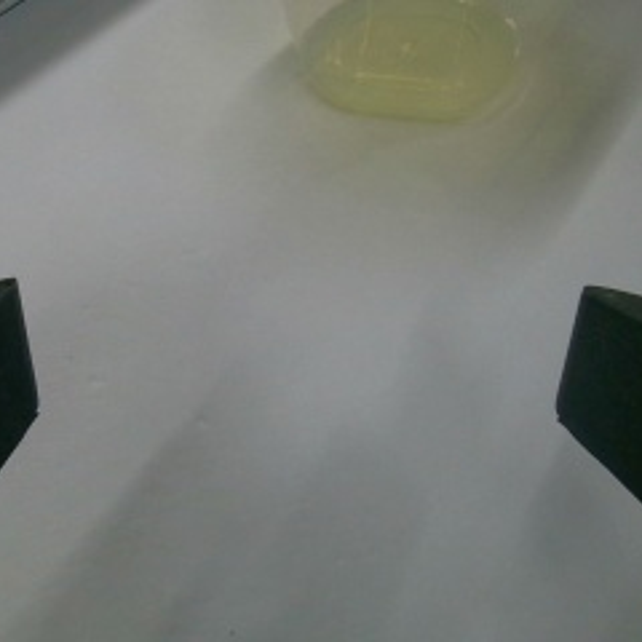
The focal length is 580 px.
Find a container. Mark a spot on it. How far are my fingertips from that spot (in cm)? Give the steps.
Where the fingertips would meet: at (308, 331), depth ~ 11.2 cm
Container: at (413, 60), depth ~ 19.4 cm
Ahead = object depth - fingertip depth = 19.4 - 11.2 = 8.2 cm
Right of the fingertips ~ 4.3 cm
Down from the fingertips ~ -9.0 cm
Total distance = sqrt(ahead**2 + right**2 + down**2) = sqrt(8.2**2 + 4.3**2 + (-9.0)**2) = 12.9 cm
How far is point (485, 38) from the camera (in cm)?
19.7
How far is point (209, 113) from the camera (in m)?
0.19
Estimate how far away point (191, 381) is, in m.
0.14
